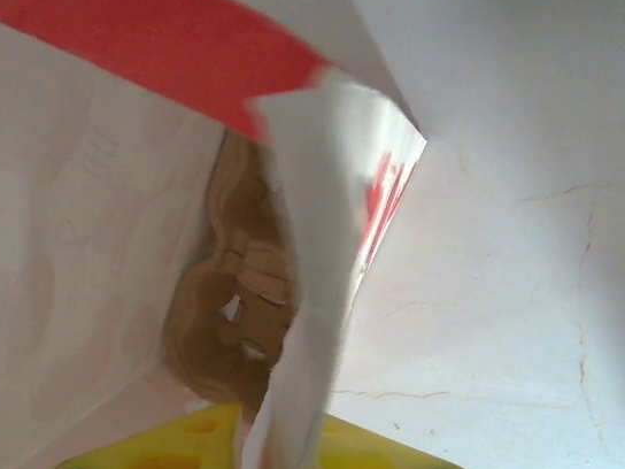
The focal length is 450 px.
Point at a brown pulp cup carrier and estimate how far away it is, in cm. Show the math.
Position in the image: (232, 308)
Edges: (204, 397), (269, 191)
Span in pixels = √((269 - 204)² + (397 - 191)²) = 216 px
Actual span ≈ 15.2 cm
Distance from the camera = focal length × actual span / span in pixels = 450 × 15.2 / 216 = 31.7 cm
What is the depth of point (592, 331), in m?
0.264
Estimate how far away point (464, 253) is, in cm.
28.1
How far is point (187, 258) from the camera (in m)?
0.313
